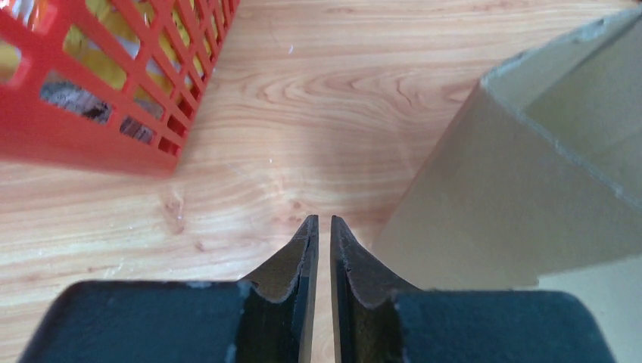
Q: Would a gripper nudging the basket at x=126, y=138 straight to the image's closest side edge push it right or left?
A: Left
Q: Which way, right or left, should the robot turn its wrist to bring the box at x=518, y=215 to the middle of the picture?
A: Right
